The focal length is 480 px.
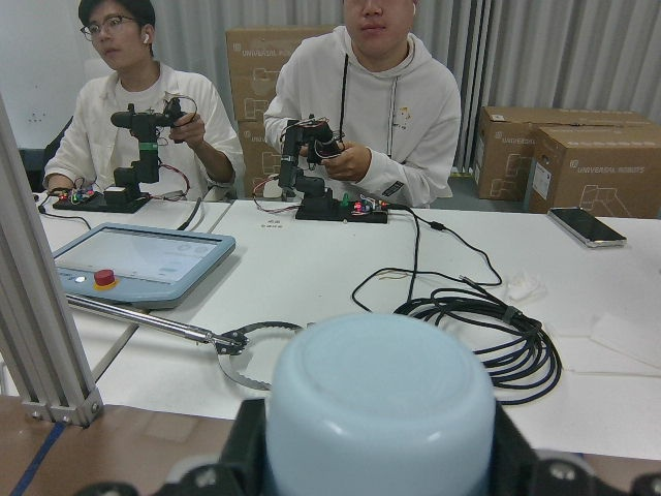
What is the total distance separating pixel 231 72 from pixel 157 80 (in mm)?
1336

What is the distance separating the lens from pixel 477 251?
90.1 cm

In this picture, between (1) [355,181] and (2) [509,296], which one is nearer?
(2) [509,296]

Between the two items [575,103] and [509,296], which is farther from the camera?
[575,103]

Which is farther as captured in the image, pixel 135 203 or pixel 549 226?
pixel 135 203

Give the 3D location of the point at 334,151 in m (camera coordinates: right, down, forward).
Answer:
(0.003, -0.221, 1.098)

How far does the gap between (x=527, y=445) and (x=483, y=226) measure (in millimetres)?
914

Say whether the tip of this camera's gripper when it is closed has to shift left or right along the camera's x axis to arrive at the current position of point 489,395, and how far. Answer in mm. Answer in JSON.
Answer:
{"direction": "right", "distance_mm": 27}

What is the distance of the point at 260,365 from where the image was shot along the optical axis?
63.6 cm

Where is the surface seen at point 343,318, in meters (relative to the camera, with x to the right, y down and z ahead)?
(0.003, 0.021, 0.143)

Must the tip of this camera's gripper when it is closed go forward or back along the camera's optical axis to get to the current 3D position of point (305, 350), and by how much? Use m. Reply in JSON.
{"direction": "back", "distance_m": 0.033}

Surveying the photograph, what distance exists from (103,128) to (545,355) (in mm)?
1351

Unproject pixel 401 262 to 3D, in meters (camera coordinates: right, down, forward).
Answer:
(0.124, 0.027, 0.869)

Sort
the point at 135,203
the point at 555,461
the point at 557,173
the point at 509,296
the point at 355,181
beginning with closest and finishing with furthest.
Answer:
1. the point at 555,461
2. the point at 509,296
3. the point at 135,203
4. the point at 355,181
5. the point at 557,173

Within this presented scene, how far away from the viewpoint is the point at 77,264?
810mm

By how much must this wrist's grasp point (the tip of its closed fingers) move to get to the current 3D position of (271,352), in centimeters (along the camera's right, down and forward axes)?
(-9.6, 8.6, 49.9)

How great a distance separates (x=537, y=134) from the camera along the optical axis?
264.6cm

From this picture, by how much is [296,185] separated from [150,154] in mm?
324

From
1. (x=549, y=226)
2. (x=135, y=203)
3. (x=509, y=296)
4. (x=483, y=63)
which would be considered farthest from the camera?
(x=483, y=63)

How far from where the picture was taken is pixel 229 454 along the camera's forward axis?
12.0 centimetres

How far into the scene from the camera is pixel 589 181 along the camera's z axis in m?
2.37

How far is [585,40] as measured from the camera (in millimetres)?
2855

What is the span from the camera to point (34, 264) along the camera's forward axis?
0.37 meters

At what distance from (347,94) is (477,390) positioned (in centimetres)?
123.8

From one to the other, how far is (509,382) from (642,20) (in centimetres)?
306.9

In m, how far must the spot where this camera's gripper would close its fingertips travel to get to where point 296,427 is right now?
0.06

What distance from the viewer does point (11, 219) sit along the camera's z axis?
1.147 feet
